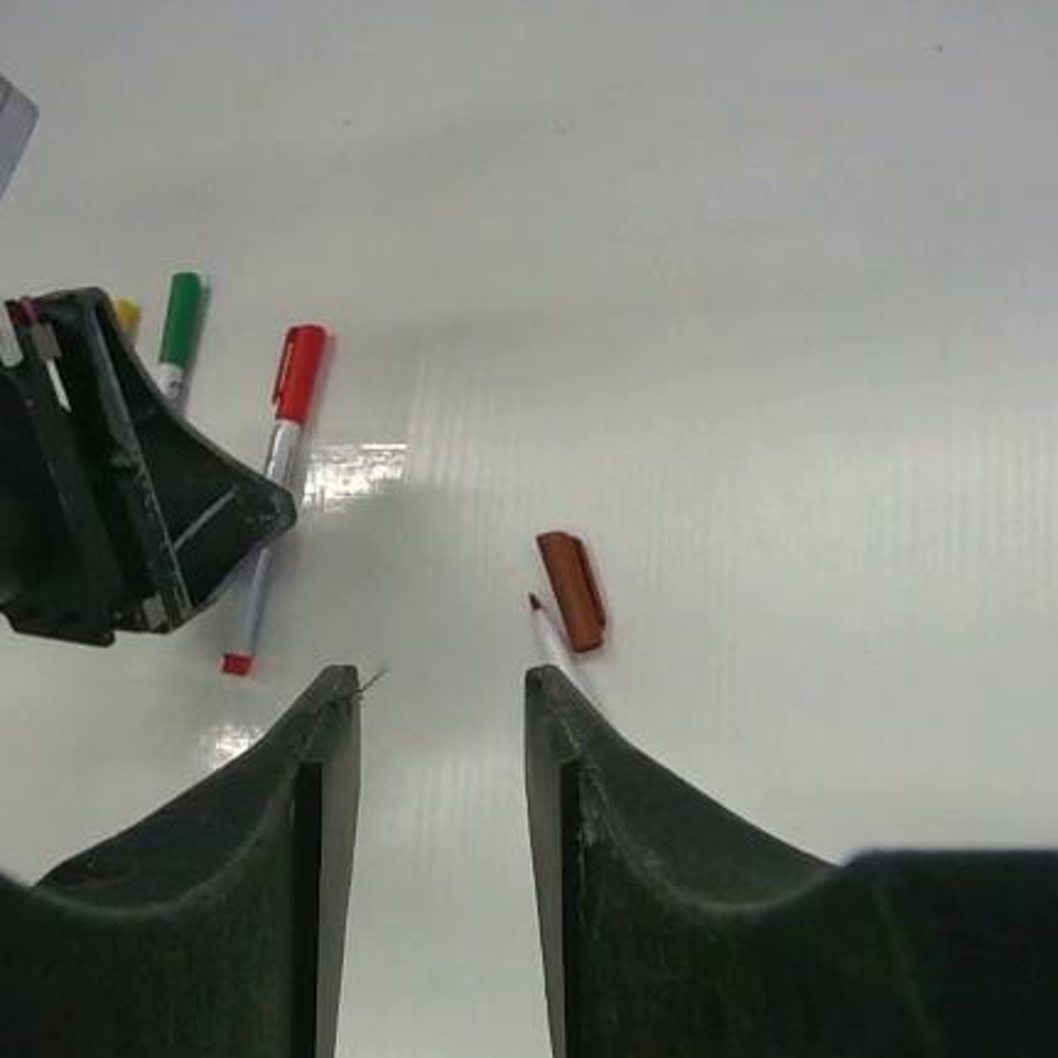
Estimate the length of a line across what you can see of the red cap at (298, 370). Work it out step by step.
True size ~ 3.9 cm
Endpoints: (287, 418), (309, 325)
Apparent size = sqrt((309 - 287)**2 + (418 - 325)**2) = 96 px
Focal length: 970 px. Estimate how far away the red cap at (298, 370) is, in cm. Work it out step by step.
Depth = focal length * true size / apparent size = 970 * 3.9 / 96 = 39.4 cm
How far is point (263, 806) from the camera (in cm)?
9.0
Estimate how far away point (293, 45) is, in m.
0.430
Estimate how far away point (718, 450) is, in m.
0.324
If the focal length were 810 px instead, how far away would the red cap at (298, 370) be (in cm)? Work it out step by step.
Depth = focal length * true size / apparent size = 810 * 3.9 / 96 = 32.9 cm
